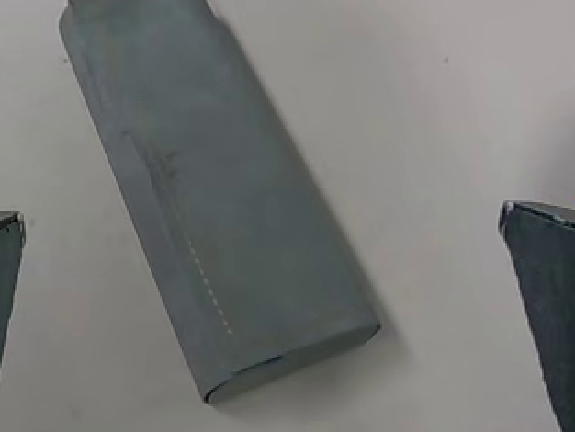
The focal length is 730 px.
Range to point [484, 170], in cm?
Roughly 28.1 centimeters from the viewpoint.
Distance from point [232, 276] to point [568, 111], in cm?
Roughly 16.3 centimeters.
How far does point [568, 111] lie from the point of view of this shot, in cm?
Its depth is about 30.2 centimeters.
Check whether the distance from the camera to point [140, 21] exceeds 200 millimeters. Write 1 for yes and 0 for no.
1
